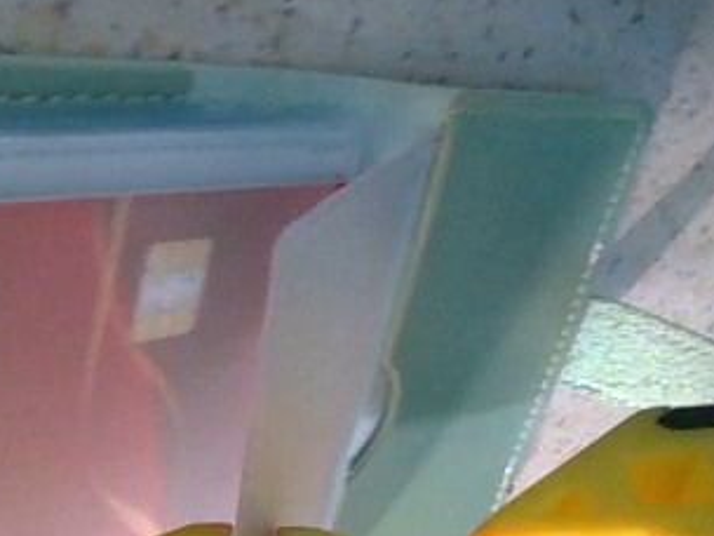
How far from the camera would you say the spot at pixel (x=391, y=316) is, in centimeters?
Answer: about 13 centimeters
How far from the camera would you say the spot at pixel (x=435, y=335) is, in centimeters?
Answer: about 14 centimeters
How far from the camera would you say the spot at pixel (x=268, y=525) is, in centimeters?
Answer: about 9 centimeters
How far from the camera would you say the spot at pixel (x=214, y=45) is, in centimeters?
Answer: about 10 centimeters
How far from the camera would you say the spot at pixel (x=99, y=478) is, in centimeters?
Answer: about 9 centimeters
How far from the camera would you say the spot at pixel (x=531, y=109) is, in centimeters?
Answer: about 14 centimeters
